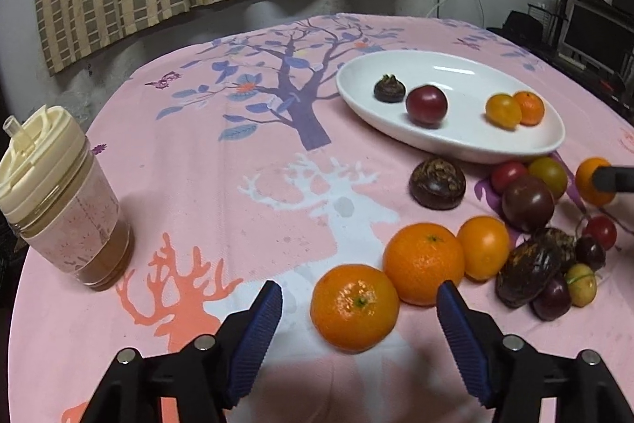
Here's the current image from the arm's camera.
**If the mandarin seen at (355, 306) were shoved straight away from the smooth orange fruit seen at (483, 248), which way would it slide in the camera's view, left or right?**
Left

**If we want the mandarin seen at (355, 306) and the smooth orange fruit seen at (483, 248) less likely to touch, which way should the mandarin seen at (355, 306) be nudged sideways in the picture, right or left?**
Left

